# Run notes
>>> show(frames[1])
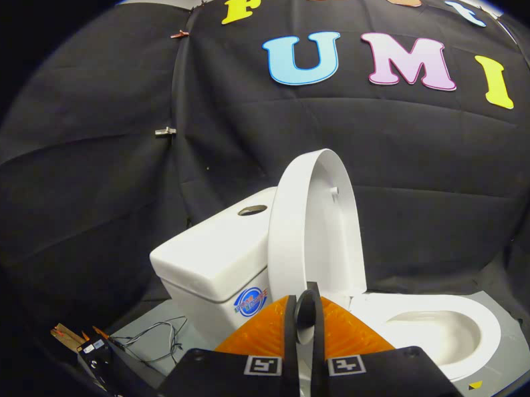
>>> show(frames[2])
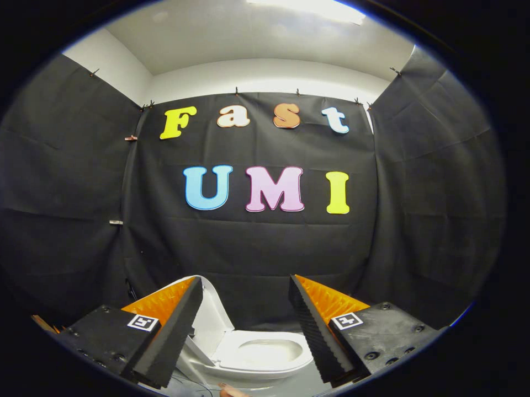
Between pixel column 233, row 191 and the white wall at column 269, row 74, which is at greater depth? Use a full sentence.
Given pixel column 233, row 191 and the white wall at column 269, row 74, the farther one from the lens is the white wall at column 269, row 74.
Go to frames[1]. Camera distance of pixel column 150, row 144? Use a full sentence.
Pixel column 150, row 144 lies at roughly 873 mm from the camera.
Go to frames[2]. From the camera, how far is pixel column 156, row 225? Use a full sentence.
From the lens, pixel column 156, row 225 is about 975 mm away.
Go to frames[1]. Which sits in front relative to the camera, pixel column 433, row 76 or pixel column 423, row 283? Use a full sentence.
For pixel column 433, row 76 versus pixel column 423, row 283, closer to the camera is pixel column 433, row 76.
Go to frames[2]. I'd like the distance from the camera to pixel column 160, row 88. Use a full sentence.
Relative to the camera, pixel column 160, row 88 sits at a depth of 1476 mm.
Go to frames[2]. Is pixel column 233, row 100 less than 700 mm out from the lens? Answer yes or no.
No.
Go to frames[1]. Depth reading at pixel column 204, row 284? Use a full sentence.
Looking through the camera, pixel column 204, row 284 is about 171 mm away.
